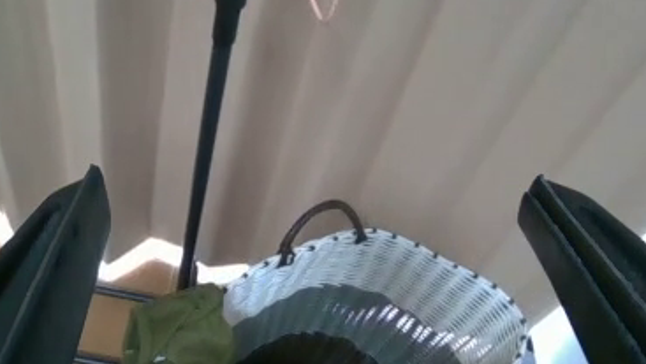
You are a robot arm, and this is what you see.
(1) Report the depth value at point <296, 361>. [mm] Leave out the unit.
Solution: 1070
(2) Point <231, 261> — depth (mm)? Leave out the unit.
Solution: 1256
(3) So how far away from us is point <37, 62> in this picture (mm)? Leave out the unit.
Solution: 847
